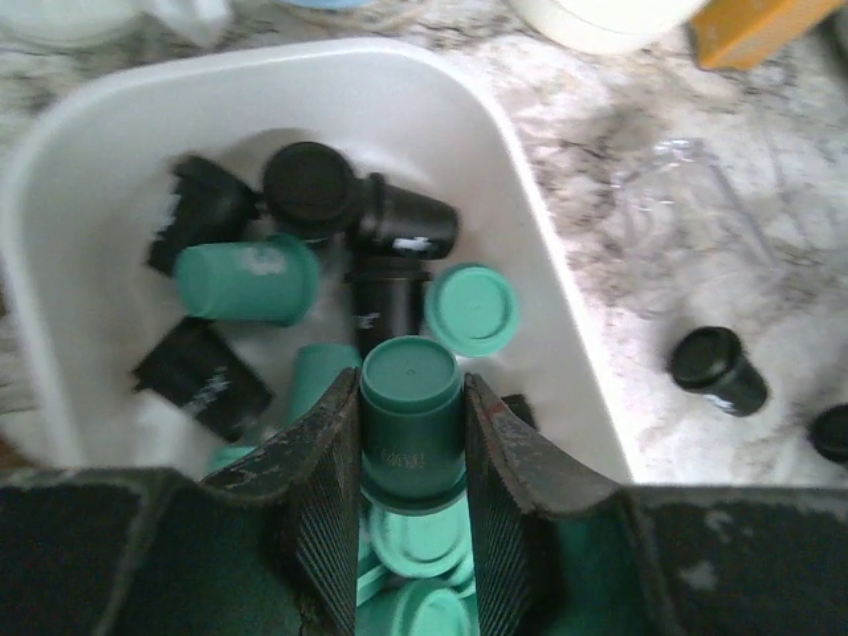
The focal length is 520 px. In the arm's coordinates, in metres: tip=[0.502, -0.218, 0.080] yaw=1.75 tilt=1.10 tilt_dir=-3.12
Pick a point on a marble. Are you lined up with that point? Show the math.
Marble: pixel (584, 111)
Going straight down, the gripper lands at: (401, 382)
Error right in the image ≈ 0.120 m
Error up in the image ≈ 0.154 m
Image right, in the arm's axes = (cos(yaw), sin(yaw)) = (cos(1.75), sin(1.75)) = (-0.178, 0.984)
Image up, in the arm's axes = (-sin(yaw), cos(yaw)) = (-0.984, -0.178)
Move = error right * image right + error up * image up = 0.120 * (-0.178, 0.984) + 0.154 * (-0.984, -0.178) = (-0.173, 0.091) m
Target = tip + move = (0.502, -0.218) + (-0.173, 0.091) = (0.329, -0.127) m
Length of the move = sqrt((-0.173)^2 + 0.091^2) = 0.195 m
Lined up (within 0.02 m)? 0.195 >= 0.02, so no
